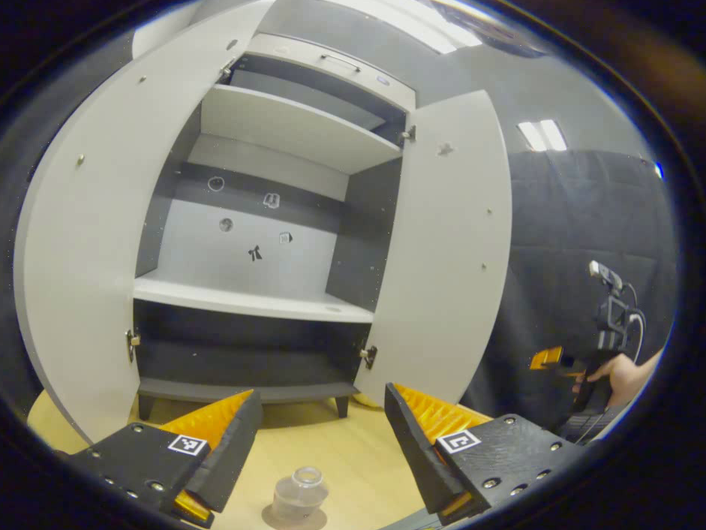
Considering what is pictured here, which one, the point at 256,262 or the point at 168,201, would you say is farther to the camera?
the point at 256,262

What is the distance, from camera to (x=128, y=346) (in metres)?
0.22

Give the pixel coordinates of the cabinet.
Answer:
[262,297]

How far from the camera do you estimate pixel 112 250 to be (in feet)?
0.55

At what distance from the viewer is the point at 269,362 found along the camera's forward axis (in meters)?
0.54

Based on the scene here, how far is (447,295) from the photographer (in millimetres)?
388

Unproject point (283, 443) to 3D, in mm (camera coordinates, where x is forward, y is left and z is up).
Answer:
(356, 127, -427)

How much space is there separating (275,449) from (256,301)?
0.36 m

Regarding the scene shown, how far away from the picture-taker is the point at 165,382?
0.30 meters

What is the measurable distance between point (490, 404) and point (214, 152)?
66.54 inches

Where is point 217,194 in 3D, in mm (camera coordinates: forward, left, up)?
(537, 352, 217)

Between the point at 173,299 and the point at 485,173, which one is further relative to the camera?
the point at 485,173

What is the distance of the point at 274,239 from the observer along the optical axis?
2.132 feet

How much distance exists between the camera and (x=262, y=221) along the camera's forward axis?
62.3cm

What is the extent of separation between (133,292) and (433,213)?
1.798 feet

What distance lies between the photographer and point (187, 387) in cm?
31.8

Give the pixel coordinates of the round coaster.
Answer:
[317,519]

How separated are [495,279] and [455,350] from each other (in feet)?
0.47

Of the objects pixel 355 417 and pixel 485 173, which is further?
pixel 355 417
